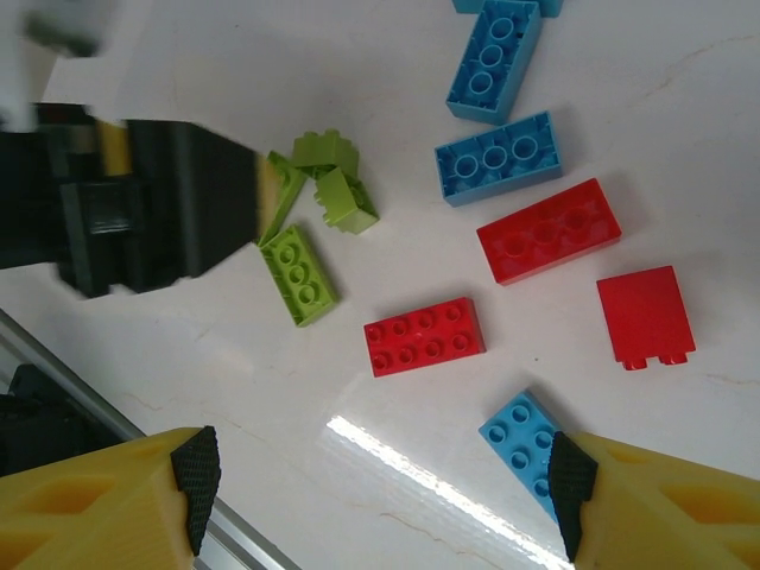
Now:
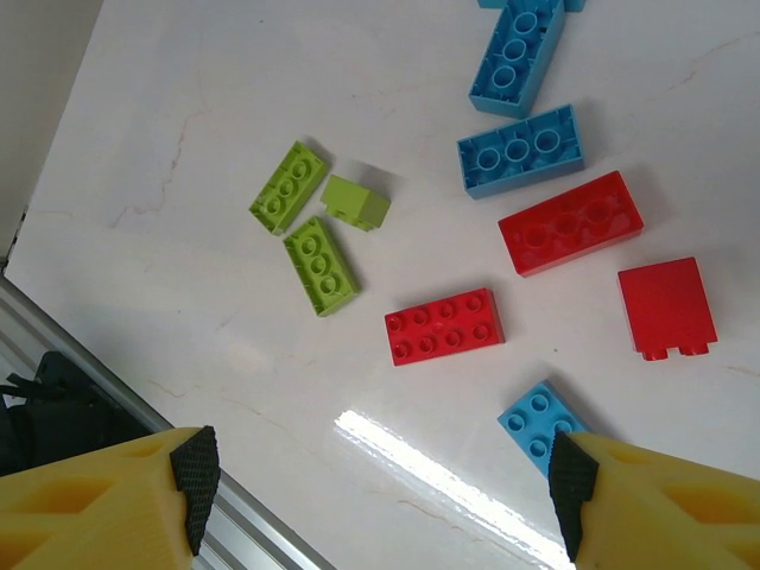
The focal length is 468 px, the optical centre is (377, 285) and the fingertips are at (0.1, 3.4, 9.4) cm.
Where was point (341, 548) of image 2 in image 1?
[324, 562]
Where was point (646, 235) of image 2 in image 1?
[624, 243]
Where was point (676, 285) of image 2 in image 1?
[654, 294]
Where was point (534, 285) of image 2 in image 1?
[514, 294]
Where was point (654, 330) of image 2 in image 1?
[633, 340]
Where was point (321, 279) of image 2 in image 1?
[299, 289]
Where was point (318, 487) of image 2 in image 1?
[300, 501]
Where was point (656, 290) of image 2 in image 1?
[634, 298]
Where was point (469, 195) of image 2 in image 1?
[448, 203]
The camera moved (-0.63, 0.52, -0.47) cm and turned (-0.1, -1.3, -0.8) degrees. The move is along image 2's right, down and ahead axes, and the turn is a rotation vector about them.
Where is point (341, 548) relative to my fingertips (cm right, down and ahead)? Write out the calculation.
Same point in image 1: (324, 562)
Lens distortion: small
With the camera's turn undone = (324, 562) rotated by (0.1, 1.3, 0.8) degrees = (331, 560)
Shift in y = 560 - 548 = 12 px
Pixels from centre = 560 - 285 = 275 px
Depth = (focal length * move down - pixels from centre * move ahead) / shift = (468 * 0.52 - 275 * (-0.47)) / 12 = (243.36 - (-129.25)) / 12 = 372.61 / 12 = 31.1 cm
Right of the camera ≈ -2.4 cm
Down from the camera ≈ 17.7 cm
Offset = (right, down, depth) - fingertips = (-2.4, 17.7, 31.1) - (0.1, 3.4, 9.4) = (-2.5, 14.3, 21.7) cm
Between the fingers? no
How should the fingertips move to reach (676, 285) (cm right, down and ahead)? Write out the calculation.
Same point in image 1: (654, 294)
Lens distortion: small
With the camera's turn undone = (654, 294) rotated by (0.1, 1.3, 0.8) degrees = (668, 297)
Shift in y = 297 - 285 = 12 px
Pixels from centre = 297 - 285 = 12 px
Depth = (focal length * move down - pixels from centre * move ahead) / shift = (468 * 0.52 - 12 * (-0.47)) / 12 = (243.36 - (-5.64)) / 12 = 249 / 12 = 20.8 cm
Right of the camera = (x - centre x) * depth / focal length = (676 - 377) * 20.8 / 468 = 13.3 cm
Down from the camera = (y - centre y) * depth / focal length = (285 - 285) * 20.8 / 468 = 0.0 cm
Offset = (right, down, depth) - fingertips = (13.3, 0.0, 20.8) - (0.1, 3.4, 9.4) = (13.2, -3.4, 11.4) cm
Between the fingers? no
